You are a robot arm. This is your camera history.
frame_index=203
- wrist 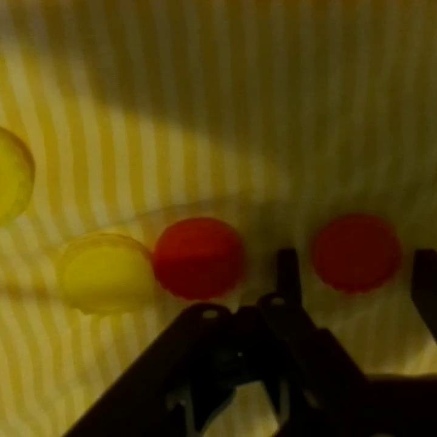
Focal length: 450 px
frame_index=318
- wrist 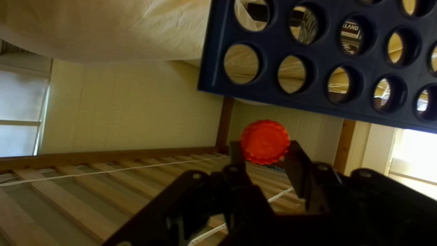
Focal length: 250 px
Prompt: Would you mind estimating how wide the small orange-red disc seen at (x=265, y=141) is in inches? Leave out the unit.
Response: 1.2

